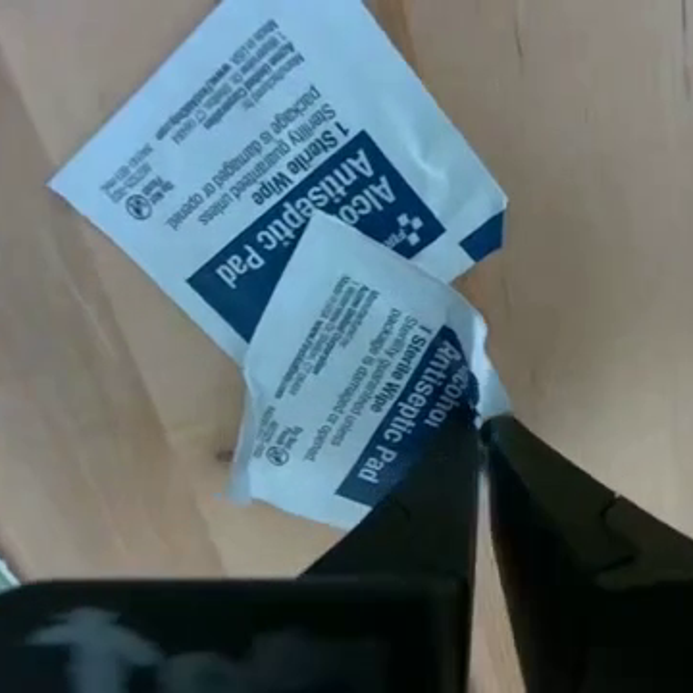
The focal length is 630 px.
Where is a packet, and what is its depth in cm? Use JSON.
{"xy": [285, 126], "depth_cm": 8.2}
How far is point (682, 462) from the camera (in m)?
0.106
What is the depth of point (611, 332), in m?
0.095
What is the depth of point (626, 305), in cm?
9.3
